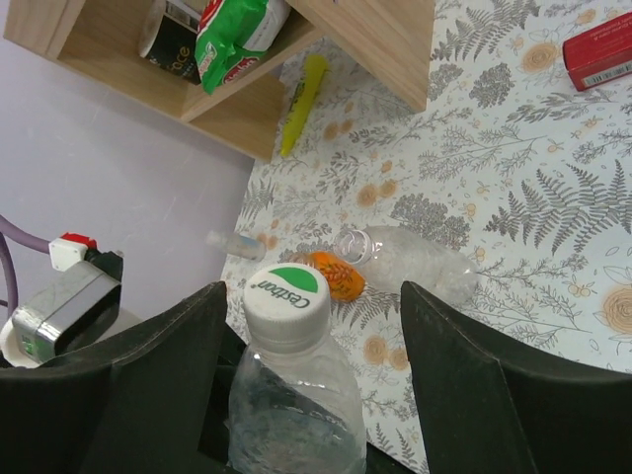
What is the position of the short orange bottle expressed in the camera frame? Axes: x right, y up, z forward. Answer in cm.
(4.2, -5.7, 54.8)
